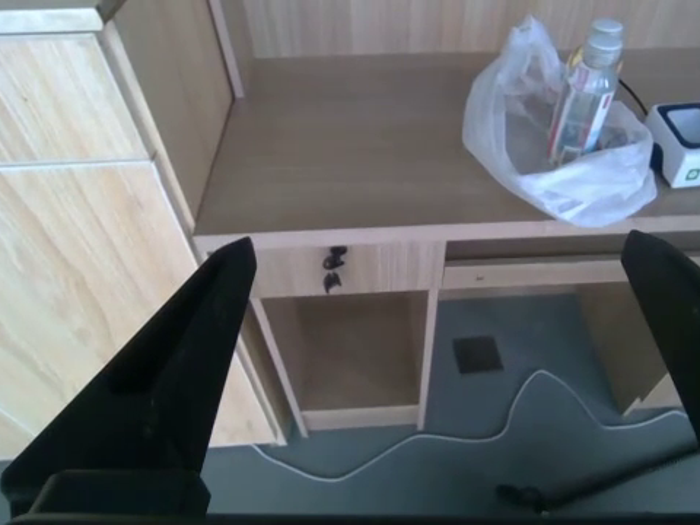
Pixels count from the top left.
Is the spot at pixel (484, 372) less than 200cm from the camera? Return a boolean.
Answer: true
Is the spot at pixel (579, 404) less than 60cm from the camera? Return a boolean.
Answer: false
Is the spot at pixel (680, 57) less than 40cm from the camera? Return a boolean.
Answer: false
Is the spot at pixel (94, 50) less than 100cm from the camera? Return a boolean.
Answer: true
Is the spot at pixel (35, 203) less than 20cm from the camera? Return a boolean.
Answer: false
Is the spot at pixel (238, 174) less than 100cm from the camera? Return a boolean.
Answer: true
